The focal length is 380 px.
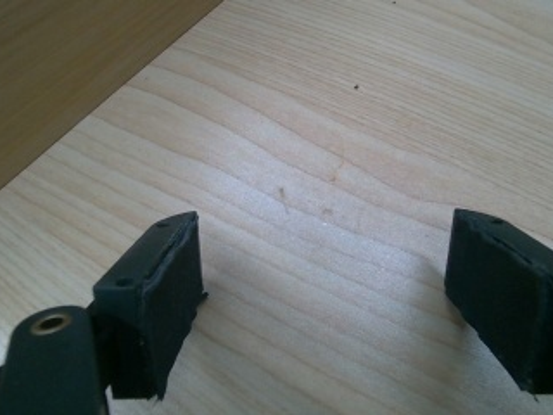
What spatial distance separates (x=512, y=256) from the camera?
0.067 m

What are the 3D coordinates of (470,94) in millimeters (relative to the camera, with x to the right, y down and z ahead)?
(75, -43, 141)

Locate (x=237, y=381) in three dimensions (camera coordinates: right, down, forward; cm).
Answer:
(-1.0, 4.4, 9.4)

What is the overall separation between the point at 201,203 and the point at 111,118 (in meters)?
0.052

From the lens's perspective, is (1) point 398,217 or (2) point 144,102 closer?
(1) point 398,217

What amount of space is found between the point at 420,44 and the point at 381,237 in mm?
94

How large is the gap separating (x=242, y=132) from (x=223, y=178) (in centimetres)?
2.1

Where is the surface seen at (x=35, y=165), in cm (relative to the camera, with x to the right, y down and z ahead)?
(-8.2, -1.4, 13.0)

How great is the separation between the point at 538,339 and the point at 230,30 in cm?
15.7

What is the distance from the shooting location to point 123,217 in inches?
4.68

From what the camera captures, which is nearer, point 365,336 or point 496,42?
point 365,336

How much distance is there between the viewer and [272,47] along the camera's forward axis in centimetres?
15.7

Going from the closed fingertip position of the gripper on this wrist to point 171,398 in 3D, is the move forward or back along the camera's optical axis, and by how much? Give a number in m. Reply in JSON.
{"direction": "back", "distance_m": 0.019}

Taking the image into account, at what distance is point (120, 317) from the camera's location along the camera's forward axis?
2.41 inches

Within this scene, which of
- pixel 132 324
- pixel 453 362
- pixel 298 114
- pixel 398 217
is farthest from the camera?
pixel 298 114

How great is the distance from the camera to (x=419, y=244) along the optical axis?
111 mm

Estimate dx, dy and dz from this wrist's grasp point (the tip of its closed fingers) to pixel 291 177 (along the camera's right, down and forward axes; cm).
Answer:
(-0.8, -1.6, 1.2)

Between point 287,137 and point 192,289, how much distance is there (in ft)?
0.226

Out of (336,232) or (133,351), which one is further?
(336,232)

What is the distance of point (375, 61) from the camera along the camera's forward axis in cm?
15.1

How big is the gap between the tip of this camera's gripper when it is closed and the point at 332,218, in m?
0.007

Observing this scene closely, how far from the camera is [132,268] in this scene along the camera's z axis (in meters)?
0.066

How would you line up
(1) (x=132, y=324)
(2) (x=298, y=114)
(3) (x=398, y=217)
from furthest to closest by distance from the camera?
(2) (x=298, y=114)
(3) (x=398, y=217)
(1) (x=132, y=324)

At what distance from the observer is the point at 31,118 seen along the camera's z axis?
12.4 cm

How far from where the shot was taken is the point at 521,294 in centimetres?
6.4

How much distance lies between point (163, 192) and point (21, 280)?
46 mm

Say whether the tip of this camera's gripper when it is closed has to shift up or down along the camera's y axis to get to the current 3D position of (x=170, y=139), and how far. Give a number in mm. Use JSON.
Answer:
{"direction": "up", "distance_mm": 31}
